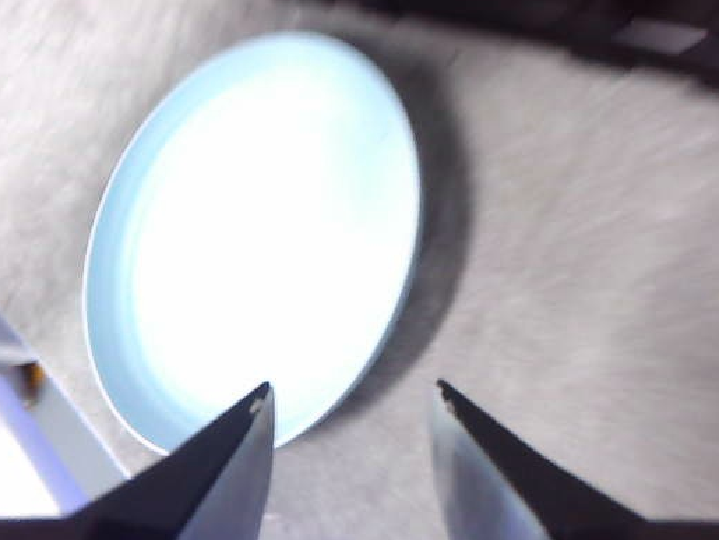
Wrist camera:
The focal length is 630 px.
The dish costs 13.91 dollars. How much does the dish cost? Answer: The dish costs 13.91 dollars.
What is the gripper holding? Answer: Nothing
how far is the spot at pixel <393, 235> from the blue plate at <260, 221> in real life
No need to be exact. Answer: 8 centimetres
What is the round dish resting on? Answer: A greyish, mottled surface
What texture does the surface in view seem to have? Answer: Mottled and soft-looking
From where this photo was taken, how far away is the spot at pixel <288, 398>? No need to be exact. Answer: 27 centimetres
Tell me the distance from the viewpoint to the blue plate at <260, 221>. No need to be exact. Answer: 32 centimetres
